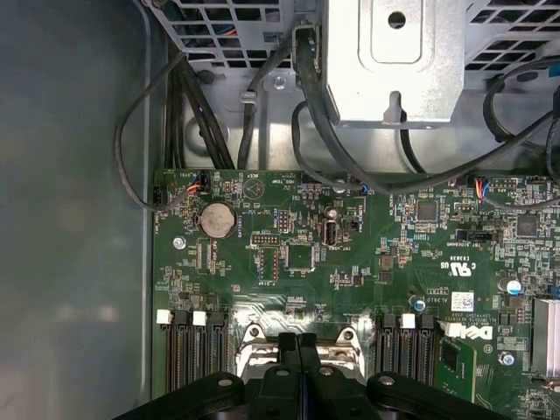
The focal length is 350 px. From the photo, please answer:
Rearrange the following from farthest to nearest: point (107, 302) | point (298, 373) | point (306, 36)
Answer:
1. point (107, 302)
2. point (306, 36)
3. point (298, 373)

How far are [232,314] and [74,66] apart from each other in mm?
148

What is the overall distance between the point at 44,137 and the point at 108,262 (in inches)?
2.68

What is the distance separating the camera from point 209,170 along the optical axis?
207 mm

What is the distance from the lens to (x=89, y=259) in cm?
14.6

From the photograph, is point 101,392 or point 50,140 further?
point 101,392

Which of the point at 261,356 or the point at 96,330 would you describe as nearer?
the point at 96,330

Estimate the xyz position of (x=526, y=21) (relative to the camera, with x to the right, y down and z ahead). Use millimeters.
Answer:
(110, -85, 152)

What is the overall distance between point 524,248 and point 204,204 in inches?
7.47

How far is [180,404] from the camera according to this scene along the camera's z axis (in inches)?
3.68

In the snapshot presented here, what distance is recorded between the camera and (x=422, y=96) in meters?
0.121

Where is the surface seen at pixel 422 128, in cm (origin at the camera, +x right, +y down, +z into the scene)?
(5.5, -3.3, 13.1)

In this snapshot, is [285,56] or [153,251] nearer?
[285,56]

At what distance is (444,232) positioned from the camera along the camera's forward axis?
202 mm

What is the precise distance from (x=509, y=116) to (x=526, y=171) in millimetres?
35

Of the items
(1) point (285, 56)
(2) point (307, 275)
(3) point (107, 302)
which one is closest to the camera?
(3) point (107, 302)

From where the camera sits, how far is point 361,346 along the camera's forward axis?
20.5 cm

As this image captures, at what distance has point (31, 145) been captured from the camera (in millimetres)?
109

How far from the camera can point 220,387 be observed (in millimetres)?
104

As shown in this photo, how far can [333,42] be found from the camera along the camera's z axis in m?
0.122

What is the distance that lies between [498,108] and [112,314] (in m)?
0.251

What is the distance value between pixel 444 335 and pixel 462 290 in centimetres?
3.1

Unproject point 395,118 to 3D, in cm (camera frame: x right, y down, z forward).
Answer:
(4.3, -3.5, 12.6)
